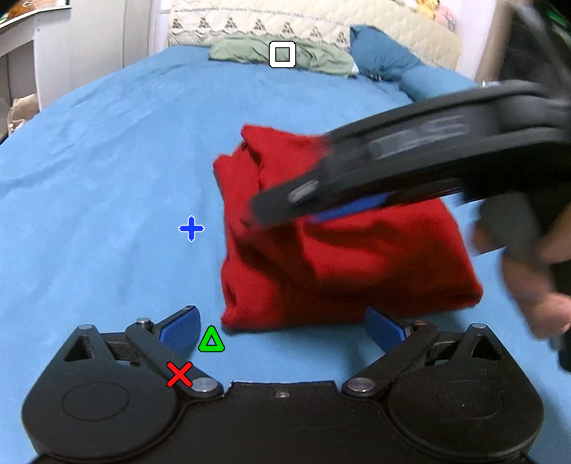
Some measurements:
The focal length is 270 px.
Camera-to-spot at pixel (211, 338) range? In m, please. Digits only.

0.148

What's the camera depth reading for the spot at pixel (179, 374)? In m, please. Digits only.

0.065

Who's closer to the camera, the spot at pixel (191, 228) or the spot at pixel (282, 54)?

spot at pixel (191, 228)

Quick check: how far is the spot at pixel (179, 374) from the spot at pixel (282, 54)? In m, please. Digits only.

1.150

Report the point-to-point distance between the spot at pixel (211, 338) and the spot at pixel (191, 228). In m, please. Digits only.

0.092

